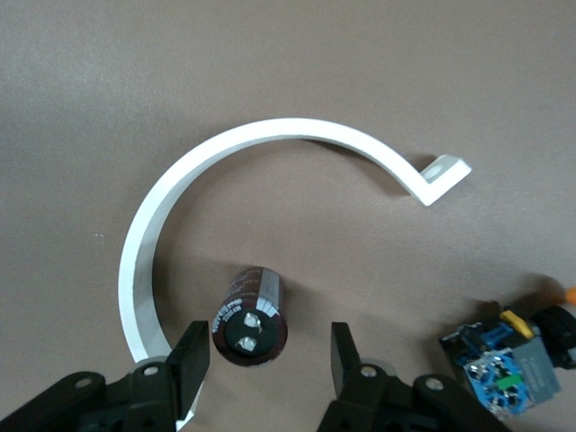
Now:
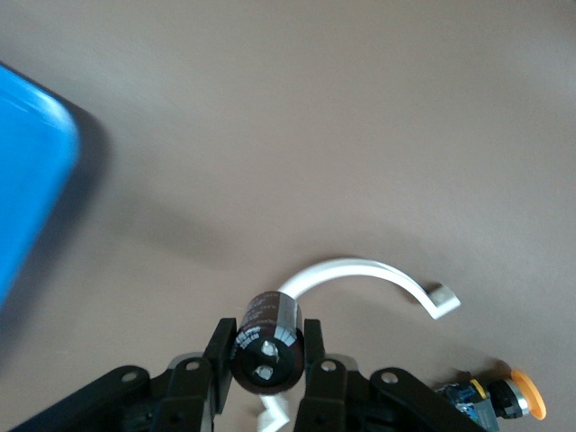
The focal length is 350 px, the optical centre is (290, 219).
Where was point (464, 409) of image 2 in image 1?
[497, 361]
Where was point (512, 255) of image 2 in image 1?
[551, 91]
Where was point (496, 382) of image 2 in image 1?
[545, 310]
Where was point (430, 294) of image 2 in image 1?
[420, 171]
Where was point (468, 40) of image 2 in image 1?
out of view
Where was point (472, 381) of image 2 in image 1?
[503, 314]
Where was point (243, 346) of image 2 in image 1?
moved
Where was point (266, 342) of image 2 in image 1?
moved
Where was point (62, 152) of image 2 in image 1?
out of view
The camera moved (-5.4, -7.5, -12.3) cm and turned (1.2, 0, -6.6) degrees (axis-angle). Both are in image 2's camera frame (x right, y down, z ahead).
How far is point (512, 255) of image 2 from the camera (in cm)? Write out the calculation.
Same point in image 1: (551, 91)
Lens distortion: small
With the camera's turn undone = (551, 91) rotated by (-1.2, 0, 6.6) degrees = (562, 130)
Parallax in y = 130 − 255 = -125 px
Pixels from centre = 130 − 219 = -89 px
Depth = (focal length × move down − pixels from centre × move ahead) ÷ parallax = (350 × (-7.5) − (-89) × (-12.3)) ÷ (-125) = (-2625 − 1094.7) ÷ (-125) = -3719.7 ÷ (-125) = 29.8 cm
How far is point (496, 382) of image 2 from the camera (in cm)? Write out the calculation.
Same point in image 1: (545, 310)
Lens distortion: small
With the camera's turn undone = (545, 310) rotated by (-1.2, 0, 6.6) degrees = (534, 347)
Parallax in x = 534 − 496 = 38 px
Pixels from centre = 534 − 290 = 244 px
Depth = (focal length × move right − pixels from centre × move ahead) ÷ parallax = (350 × (-5.4) − 244 × (-12.3)) ÷ 38 = (-1890 − (-3001.2)) ÷ 38 = 1111.2 ÷ 38 = 29.2 cm
